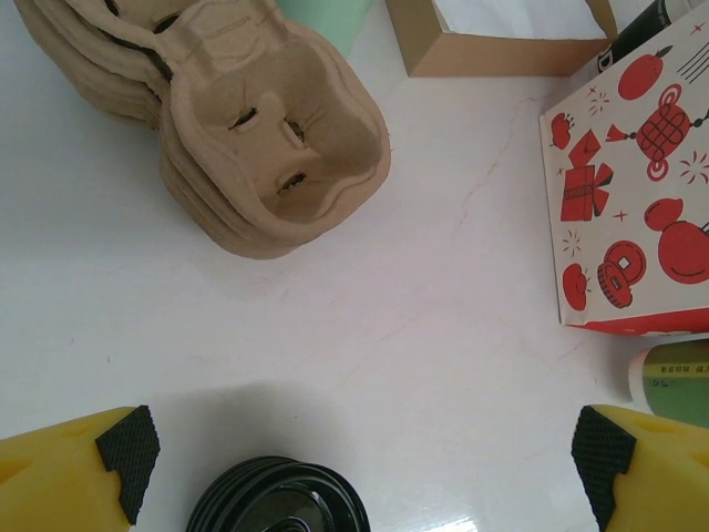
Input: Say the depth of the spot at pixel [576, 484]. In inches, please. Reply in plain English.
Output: Looking through the camera, the spot at pixel [576, 484] is about 13.9 in away.
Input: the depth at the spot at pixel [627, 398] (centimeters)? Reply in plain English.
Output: The spot at pixel [627, 398] lies at roughly 39.1 cm from the camera.
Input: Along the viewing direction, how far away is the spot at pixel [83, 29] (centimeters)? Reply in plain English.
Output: The spot at pixel [83, 29] sits 19.6 cm from the camera.
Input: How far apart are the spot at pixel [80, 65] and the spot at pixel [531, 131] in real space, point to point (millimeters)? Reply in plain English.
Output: The distance from the spot at pixel [80, 65] to the spot at pixel [531, 131] is 375 mm.
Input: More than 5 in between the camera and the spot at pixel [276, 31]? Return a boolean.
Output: true
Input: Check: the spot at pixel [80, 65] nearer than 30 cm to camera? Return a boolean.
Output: true
